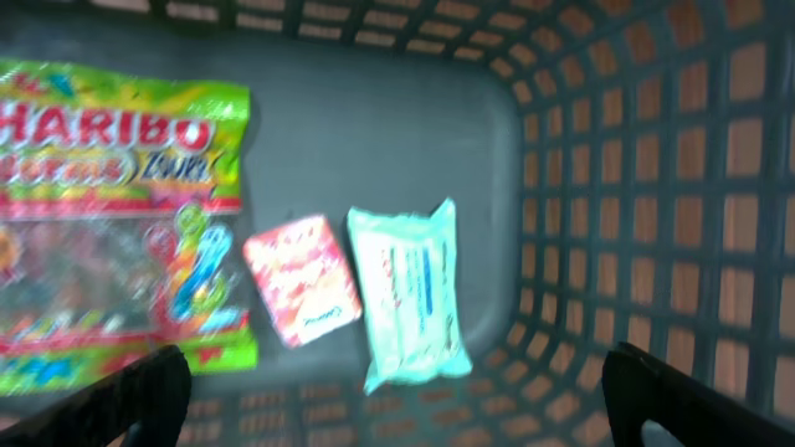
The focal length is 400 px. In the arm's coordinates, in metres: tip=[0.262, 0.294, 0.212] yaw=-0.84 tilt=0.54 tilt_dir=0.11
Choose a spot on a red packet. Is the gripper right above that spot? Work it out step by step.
Red packet: at (293, 256)
Going straight down, the gripper lands at: (309, 269)
Error right in the picture ≈ -0.010 m
Error up in the picture ≈ 0.009 m
Picture right, in the arm's axes = (cos(yaw), sin(yaw)) = (cos(-0.84), sin(-0.84)) = (0.667, -0.745)
Picture up, in the arm's axes = (-sin(yaw), cos(yaw)) = (0.745, 0.667)
Move = error right × picture right + error up × picture up = -0.010 × (0.667, -0.745) + 0.009 × (0.745, 0.667) = (0.000, 0.013) m
Target = tip + move = (0.262, 0.294) + (0.000, 0.013) = (0.262, 0.307) m
Length of the move = √(0.000² + 0.013²) = 0.013 m
Lined up (within 0.02 m)? 0.013 < 0.02, so yes
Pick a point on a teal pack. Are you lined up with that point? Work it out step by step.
Teal pack: at (404, 243)
Going straight down, the gripper lands at: (309, 269)
Error right in the picture ≈ 0.064 m
Error up in the picture ≈ 0.016 m
Picture right, in the arm's axes = (cos(yaw), sin(yaw)) = (cos(-0.84), sin(-0.84)) = (0.667, -0.745)
Picture up, in the arm's axes = (-sin(yaw), cos(yaw)) = (0.745, 0.667)
Move = error right × picture right + error up × picture up = 0.064 × (0.667, -0.745) + 0.016 × (0.745, 0.667) = (0.055, -0.037) m
Target = tip + move = (0.262, 0.294) + (0.055, -0.037) = (0.317, 0.257) m
Length of the move = √(0.055² + (-0.037)²) = 0.066 m
Lined up (within 0.02 m)? 0.066 ≥ 0.02, so no
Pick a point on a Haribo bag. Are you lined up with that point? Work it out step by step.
Haribo bag: at (119, 143)
Going straight down, the gripper lands at: (309, 269)
Error right in the picture ≈ -0.104 m
Error up in the picture ≈ 0.073 m
Picture right, in the arm's axes = (cos(yaw), sin(yaw)) = (cos(-0.84), sin(-0.84)) = (0.667, -0.745)
Picture up, in the arm's axes = (-sin(yaw), cos(yaw)) = (0.745, 0.667)
Move = error right × picture right + error up × picture up = -0.104 × (0.667, -0.745) + 0.073 × (0.745, 0.667) = (-0.015, 0.126) m
Target = tip + move = (0.262, 0.294) + (-0.015, 0.126) = (0.247, 0.420) m
Length of the move = √((-0.015)² + 0.126²) = 0.127 m
Lined up (within 0.02 m)? 0.127 ≥ 0.02, so no
